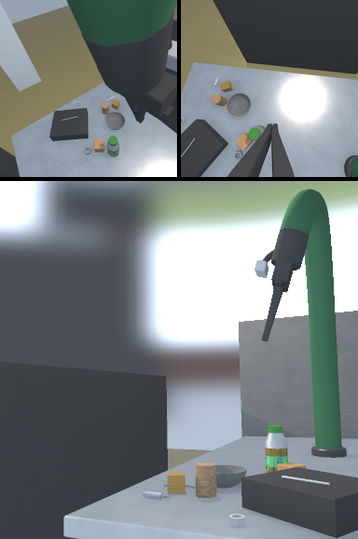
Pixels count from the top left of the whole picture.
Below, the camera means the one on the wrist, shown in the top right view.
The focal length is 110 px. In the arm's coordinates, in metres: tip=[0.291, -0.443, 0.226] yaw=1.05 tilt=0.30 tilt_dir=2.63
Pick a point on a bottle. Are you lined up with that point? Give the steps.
Bottle: pixel (255, 132)
Where the gripper would land: (277, 126)
Gap right in the picture ≈ -0.059 m
Gap up in the picture ≈ -0.014 m
Picture right, in the arm's axes = (cos(yaw), sin(yaw)) = (cos(1.05), sin(1.05)) = (0.498, 0.867)
Picture up, in the arm's axes = (-sin(yaw), cos(yaw)) = (-0.867, 0.498)
Move = gap right × picture right + gap up × picture up = -0.059 × (0.498, 0.867) + (-0.014) × (-0.867, 0.498) = (-0.017, -0.058) m
Target = tip + move = (0.291, -0.443) + (-0.017, -0.058) = (0.274, -0.501) m
Distance to move = √((-0.017)² + (-0.058)²) = 0.060 m
Lined up (within 0.02 m)? 0.060 ≥ 0.02, so no
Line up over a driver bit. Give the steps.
Driver bit: pixel (185, 150)
Where the gripper would land: (277, 126)
Gap right in the picture ≈ -0.282 m
Gap up in the picture ≈ -0.067 m
Picture right, in the arm's axes = (cos(yaw), sin(yaw)) = (cos(1.05), sin(1.05)) = (0.498, 0.867)
Picture up, in the arm's axes = (-sin(yaw), cos(yaw)) = (-0.867, 0.498)
Move = gap right × picture right + gap up × picture up = -0.282 × (0.498, 0.867) + (-0.067) × (-0.867, 0.498) = (-0.082, -0.278) m
Target = tip + move = (0.291, -0.443) + (-0.082, -0.278) = (0.209, -0.721) m
Distance to move = √((-0.082)² + (-0.278)²) = 0.290 m
Lined up already (within 0.02 m)? 0.290 ≥ 0.02, so no
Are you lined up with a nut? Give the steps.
Nut: pixel (236, 156)
Where the gripper would land: (277, 126)
Gap right in the picture ≈ -0.140 m
Gap up in the picture ≈ -0.095 m
Picture right, in the arm's axes = (cos(yaw), sin(yaw)) = (cos(1.05), sin(1.05)) = (0.498, 0.867)
Picture up, in the arm's axes = (-sin(yaw), cos(yaw)) = (-0.867, 0.498)
Move = gap right × picture right + gap up × picture up = -0.140 × (0.498, 0.867) + (-0.095) × (-0.867, 0.498) = (0.013, -0.169) m
Target = tip + move = (0.291, -0.443) + (0.013, -0.169) = (0.304, -0.612) m
Distance to move = √(0.013² + (-0.169)²) = 0.169 m
Lined up (within 0.02 m)? 0.169 ≥ 0.02, so no
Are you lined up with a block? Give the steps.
Block: pixel (244, 141)
Where the gripper would land: (277, 126)
Gap right in the picture ≈ -0.108 m
Gap up in the picture ≈ -0.046 m
Picture right, in the arm's axes = (cos(yaw), sin(yaw)) = (cos(1.05), sin(1.05)) = (0.498, 0.867)
Picture up, in the arm's axes = (-sin(yaw), cos(yaw)) = (-0.867, 0.498)
Move = gap right × picture right + gap up × picture up = -0.108 × (0.498, 0.867) + (-0.046) × (-0.867, 0.498) = (-0.014, -0.117) m
Target = tip + move = (0.291, -0.443) + (-0.014, -0.117) = (0.277, -0.560) m
Distance to move = √((-0.014)² + (-0.117)²) = 0.118 m
Lined up (within 0.02 m)? 0.118 ≥ 0.02, so no
